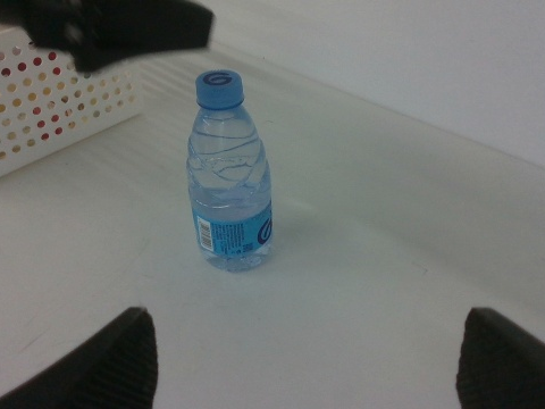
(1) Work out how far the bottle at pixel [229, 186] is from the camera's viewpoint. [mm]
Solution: Approximately 378 mm.
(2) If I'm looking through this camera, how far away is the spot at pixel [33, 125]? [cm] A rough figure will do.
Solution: 54 cm.
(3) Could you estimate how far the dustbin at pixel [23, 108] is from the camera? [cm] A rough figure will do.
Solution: That's 52 cm.
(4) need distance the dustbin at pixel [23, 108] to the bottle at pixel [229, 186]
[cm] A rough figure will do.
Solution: Close to 27 cm.
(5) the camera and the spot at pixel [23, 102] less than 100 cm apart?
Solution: Yes.
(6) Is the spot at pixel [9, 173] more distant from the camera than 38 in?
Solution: No.
